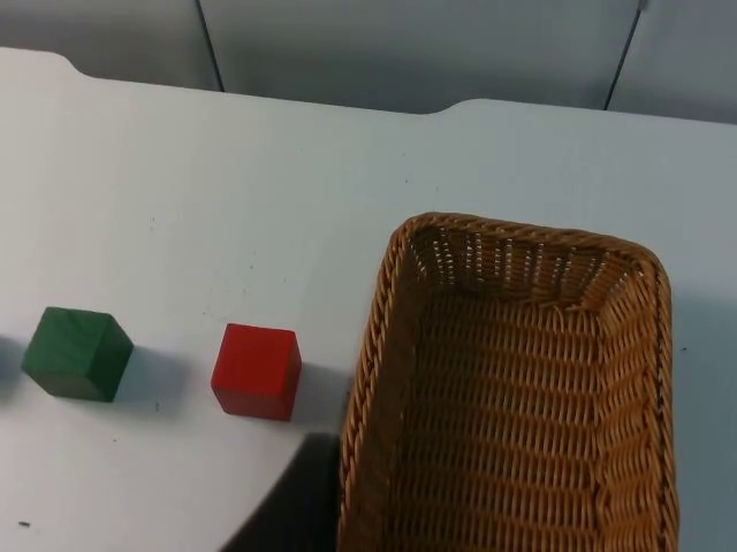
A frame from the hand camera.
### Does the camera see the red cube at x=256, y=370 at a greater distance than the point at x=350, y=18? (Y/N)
N

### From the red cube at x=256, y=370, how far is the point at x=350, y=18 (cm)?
Around 36.5 cm

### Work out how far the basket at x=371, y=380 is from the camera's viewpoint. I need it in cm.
Around 45.7 cm

